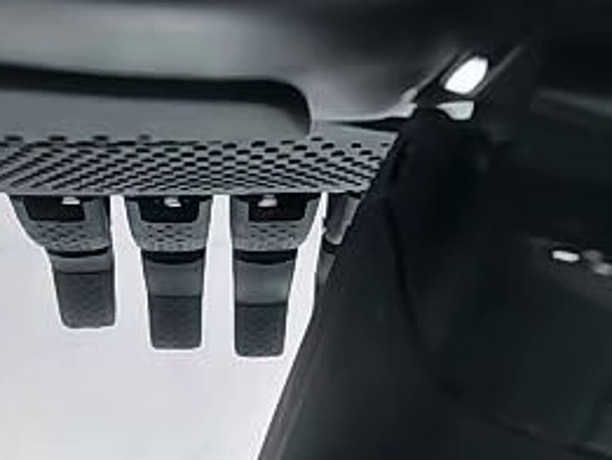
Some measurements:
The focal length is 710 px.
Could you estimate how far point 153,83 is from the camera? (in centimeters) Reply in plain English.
6.2 cm, roughly.

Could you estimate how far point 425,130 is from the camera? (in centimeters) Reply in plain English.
6.4 cm, roughly.

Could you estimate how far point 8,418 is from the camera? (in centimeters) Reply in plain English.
81.8 cm, roughly.

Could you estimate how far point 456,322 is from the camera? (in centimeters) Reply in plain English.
6.0 cm, roughly.

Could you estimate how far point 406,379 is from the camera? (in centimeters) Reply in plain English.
6.3 cm, roughly.

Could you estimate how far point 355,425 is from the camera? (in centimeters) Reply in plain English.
6.6 cm, roughly.

